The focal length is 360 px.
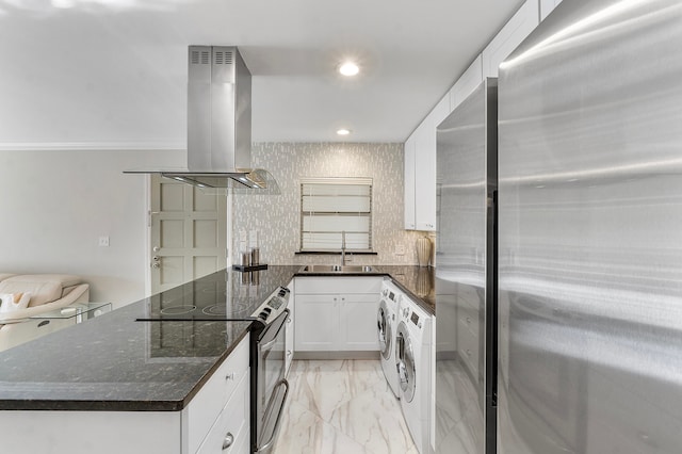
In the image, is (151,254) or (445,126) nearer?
(445,126)

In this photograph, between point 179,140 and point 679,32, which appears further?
point 179,140

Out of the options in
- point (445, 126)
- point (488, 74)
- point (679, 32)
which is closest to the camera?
point (679, 32)

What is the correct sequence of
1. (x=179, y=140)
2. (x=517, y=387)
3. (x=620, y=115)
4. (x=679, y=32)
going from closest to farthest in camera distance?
(x=679, y=32) → (x=620, y=115) → (x=517, y=387) → (x=179, y=140)

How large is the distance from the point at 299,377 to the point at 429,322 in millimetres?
1676

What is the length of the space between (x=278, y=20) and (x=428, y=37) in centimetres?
77

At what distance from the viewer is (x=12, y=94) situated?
111 inches

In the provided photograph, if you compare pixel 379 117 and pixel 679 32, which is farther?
pixel 379 117

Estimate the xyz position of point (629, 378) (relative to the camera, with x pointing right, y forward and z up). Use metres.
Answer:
(0.39, 0.49, -0.21)

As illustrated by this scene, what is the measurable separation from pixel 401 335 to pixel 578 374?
1.87 meters

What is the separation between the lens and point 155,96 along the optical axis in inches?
110

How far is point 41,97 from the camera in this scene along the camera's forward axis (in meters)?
2.91

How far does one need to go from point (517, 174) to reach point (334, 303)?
9.39 feet

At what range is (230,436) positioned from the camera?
1343 mm

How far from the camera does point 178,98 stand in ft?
9.31

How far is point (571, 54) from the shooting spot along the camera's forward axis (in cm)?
63

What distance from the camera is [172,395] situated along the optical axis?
0.95 meters

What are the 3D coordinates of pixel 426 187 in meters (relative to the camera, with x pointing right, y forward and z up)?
(0.76, 3.18, 0.35)

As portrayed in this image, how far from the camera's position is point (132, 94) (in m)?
2.78

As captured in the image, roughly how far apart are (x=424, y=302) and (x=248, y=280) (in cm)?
153

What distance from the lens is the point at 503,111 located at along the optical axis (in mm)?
909

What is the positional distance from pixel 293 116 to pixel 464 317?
2.52m

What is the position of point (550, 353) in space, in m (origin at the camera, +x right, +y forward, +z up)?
(0.40, 0.68, -0.24)
